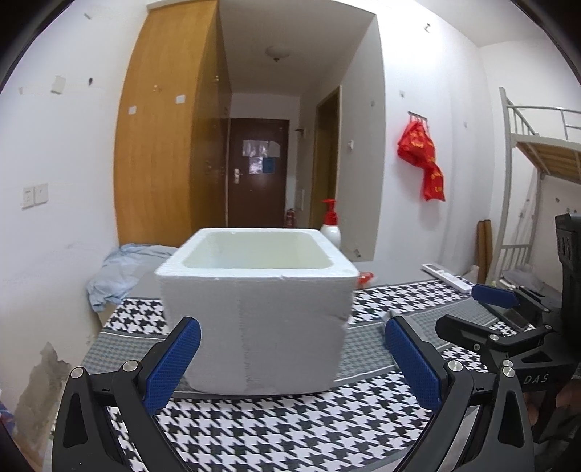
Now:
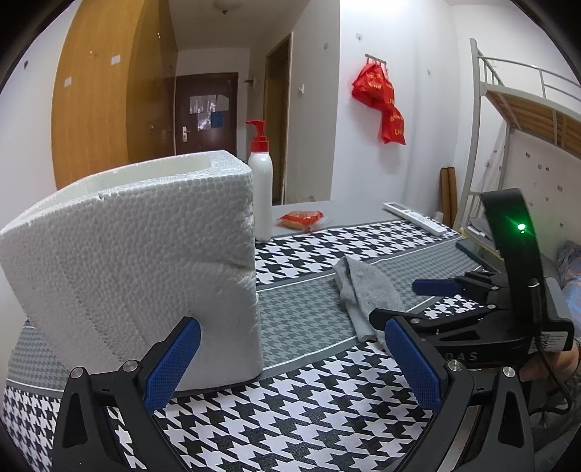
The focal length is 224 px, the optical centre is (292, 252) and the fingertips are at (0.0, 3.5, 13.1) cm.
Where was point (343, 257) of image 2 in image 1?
[388, 311]
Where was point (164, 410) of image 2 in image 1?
[261, 405]
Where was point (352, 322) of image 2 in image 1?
[392, 356]
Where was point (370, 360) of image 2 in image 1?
[403, 380]
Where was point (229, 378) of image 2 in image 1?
[312, 386]
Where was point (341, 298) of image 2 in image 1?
[386, 340]
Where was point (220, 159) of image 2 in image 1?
[332, 253]
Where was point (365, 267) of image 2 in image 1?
[404, 318]
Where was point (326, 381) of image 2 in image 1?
[373, 390]
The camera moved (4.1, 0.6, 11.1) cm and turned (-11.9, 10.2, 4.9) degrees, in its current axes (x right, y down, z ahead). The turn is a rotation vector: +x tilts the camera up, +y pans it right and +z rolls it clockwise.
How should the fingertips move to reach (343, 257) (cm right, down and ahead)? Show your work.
Same point in image 1: (388, 311)
Lens distortion: small
Without the rotation = (388, 311) rotated by (11.9, -10.2, -4.9) degrees = (344, 255)
Parallax in y = 255 - 257 = -2 px, too small to triangulate
Estimated depth ≈ 28.2 cm
Right of the camera ≈ 6.6 cm
Down from the camera ≈ 0.7 cm
From the fingertips = (right, down, depth) - fingertips = (6.6, 0.7, 28.2) - (0.0, 3.5, 13.1) = (6.6, -2.8, 15.1) cm
Would closing now pinch that exact spot? no
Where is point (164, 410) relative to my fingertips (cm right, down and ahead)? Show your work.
Same point in image 1: (261, 405)
Lens distortion: too large to triangulate
Estimated depth ≈ 12.5 cm
Right of the camera ≈ -10.4 cm
Down from the camera ≈ 12.8 cm
From the fingertips = (right, down, depth) - fingertips = (-10.4, 12.8, 12.5) - (0.0, 3.5, 13.1) = (-10.4, 9.3, -0.6) cm
Would closing now pinch that exact spot? no
